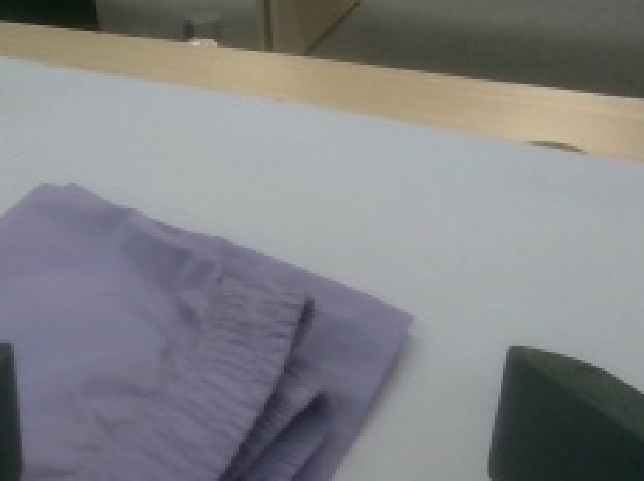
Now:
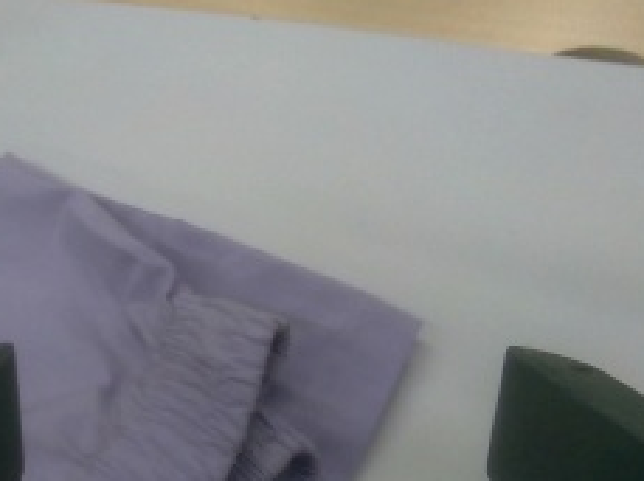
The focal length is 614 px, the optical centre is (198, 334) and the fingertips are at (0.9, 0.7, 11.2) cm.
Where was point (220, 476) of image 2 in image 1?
[262, 400]
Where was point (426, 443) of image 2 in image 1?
[417, 408]
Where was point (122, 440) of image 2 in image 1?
[179, 381]
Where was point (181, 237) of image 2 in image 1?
[221, 250]
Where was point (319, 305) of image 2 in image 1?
[332, 301]
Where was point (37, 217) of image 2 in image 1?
[98, 230]
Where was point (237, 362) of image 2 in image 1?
[275, 323]
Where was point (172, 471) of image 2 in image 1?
[223, 399]
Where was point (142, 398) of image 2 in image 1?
[193, 355]
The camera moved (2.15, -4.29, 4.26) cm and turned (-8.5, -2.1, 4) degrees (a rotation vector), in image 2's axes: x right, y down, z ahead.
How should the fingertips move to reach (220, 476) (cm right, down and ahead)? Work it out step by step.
Match in image 1: (262, 400)
Lens distortion: small
Corrected for the turn = (262, 400) rotated by (8.5, 2.1, -4) degrees = (286, 303)
Shift in y = 303 - 476 = -173 px
Pixels from centre = 303 - 334 = -31 px
Depth = (focal length * move down - pixels from centre * move ahead) / shift = (614 * (-4.29) - (-31) * 4.26) / (-173) = (-2634.06 - (-132.06)) / (-173) = -2502 / (-173) = 14.5 cm
Right of the camera = (x - centre x) * depth / focal length = (220 - 198) * 14.5 / 614 = 0.5 cm
Down from the camera = (y - centre y) * depth / focal length = (476 - 334) * 14.5 / 614 = 3.4 cm
Offset = (right, down, depth) - fingertips = (0.5, 3.4, 14.5) - (0.9, 0.7, 11.2) = (-0.4, 2.7, 3.3) cm
If I closed now, would that point be between the fingertips? no
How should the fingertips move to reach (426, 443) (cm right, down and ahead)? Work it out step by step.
Match in image 1: (417, 408)
Lens distortion: small
Corrected for the turn = (417, 408) rotated by (8.5, 2.1, -4) degrees = (443, 301)
Shift in y = 301 - 443 = -142 px
Pixels from centre = 301 - 334 = -33 px
Depth = (focal length * move down - pixels from centre * move ahead) / shift = (614 * (-4.29) - (-33) * 4.26) / (-142) = (-2634.06 - (-140.58)) / (-142) = -2493.48 / (-142) = 17.6 cm
Right of the camera = (x - centre x) * depth / focal length = (426 - 198) * 17.6 / 614 = 6.5 cm
Down from the camera = (y - centre y) * depth / focal length = (443 - 334) * 17.6 / 614 = 3.1 cm
Offset = (right, down, depth) - fingertips = (6.5, 3.1, 17.6) - (0.9, 0.7, 11.2) = (5.6, 2.4, 6.4) cm
If I closed now, would that point be between the fingertips? no
